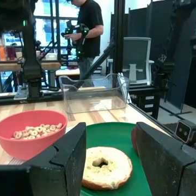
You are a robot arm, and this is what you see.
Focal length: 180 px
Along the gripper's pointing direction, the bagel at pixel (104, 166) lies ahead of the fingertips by 16.1 centimeters.
